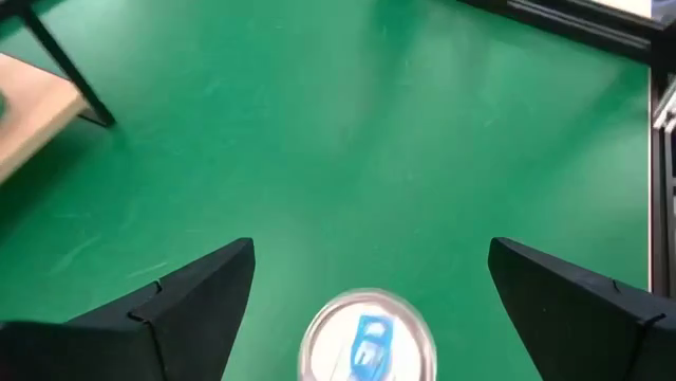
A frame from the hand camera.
- How far above or below the gripper's pointing line is the shelf board at (45, 102) in the wrist camera image?
1. up by 1.2 inches 2. down by 1.2 inches
- 1
- Forward distance along the gripper's pointing direction, fingertips to the shelf board at (45, 102)?
1. 26.1 inches 2. 14.2 inches 3. 7.7 inches
- 3
- what's the side-to-side gap from the fingers to the shelf board at (45, 102)
1. right by 10.2 inches 2. left by 10.2 inches
- 2
